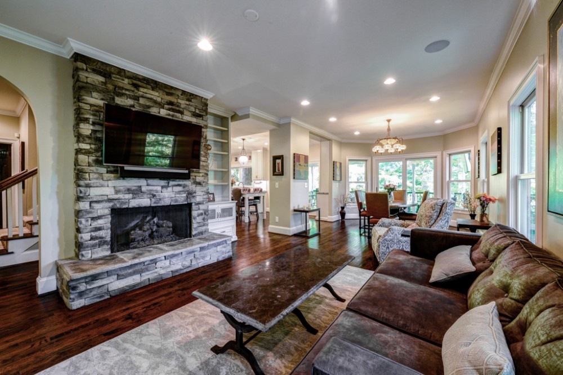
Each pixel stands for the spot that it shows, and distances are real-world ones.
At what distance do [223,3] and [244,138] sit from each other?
582 cm

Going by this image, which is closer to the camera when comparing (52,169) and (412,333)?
(412,333)

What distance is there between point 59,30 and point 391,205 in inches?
225

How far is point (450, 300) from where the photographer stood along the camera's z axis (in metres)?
1.51

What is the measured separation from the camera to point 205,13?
79.4 inches

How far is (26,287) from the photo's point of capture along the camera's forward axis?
2.63 meters

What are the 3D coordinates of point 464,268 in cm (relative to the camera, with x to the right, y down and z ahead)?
(132, 58, 167)

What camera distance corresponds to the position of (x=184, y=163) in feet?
11.3

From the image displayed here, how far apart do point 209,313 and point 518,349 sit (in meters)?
2.10

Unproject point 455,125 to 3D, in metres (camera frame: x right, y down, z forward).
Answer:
(4.41, -1.57, 5.89)

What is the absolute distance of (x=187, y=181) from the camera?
11.7ft

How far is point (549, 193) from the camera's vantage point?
155 cm

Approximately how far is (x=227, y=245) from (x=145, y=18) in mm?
2937

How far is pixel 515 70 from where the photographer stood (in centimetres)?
231

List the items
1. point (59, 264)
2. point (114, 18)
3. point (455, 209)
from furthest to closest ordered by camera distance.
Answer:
1. point (455, 209)
2. point (59, 264)
3. point (114, 18)

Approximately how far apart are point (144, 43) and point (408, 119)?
513cm

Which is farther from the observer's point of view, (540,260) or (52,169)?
(52,169)

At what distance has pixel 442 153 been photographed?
259 inches

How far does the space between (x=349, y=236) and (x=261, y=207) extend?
4.18 meters

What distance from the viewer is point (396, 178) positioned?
7383 millimetres

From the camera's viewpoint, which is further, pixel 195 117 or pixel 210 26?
pixel 195 117

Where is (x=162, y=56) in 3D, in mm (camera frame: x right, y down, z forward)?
(-1390, -1528, 2707)

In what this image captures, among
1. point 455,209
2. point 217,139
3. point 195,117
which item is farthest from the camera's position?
point 455,209
